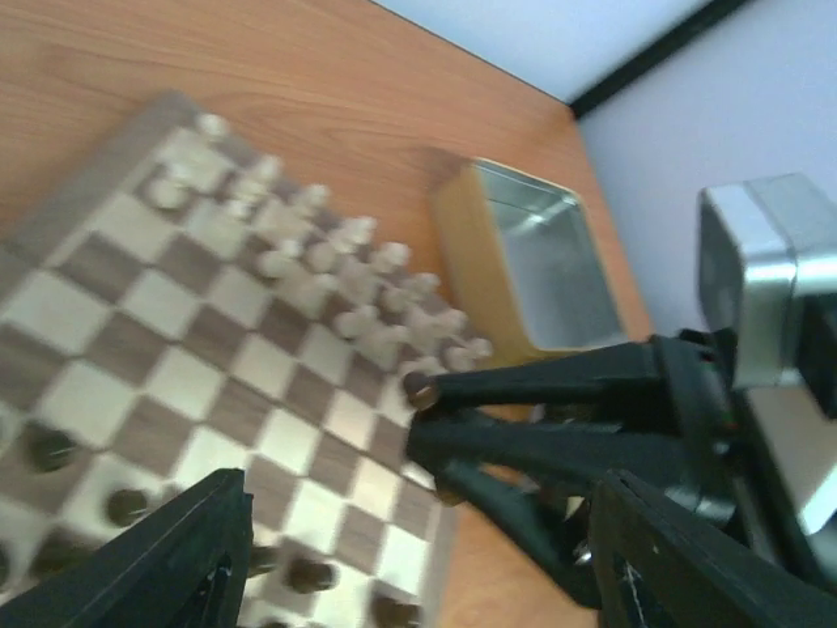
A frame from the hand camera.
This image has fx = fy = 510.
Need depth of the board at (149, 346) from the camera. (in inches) about 9.6 inches
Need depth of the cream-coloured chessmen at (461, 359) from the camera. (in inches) about 14.8 inches
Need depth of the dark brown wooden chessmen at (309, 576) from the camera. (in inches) about 9.4 inches
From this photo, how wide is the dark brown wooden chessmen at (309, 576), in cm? about 1.5 centimeters
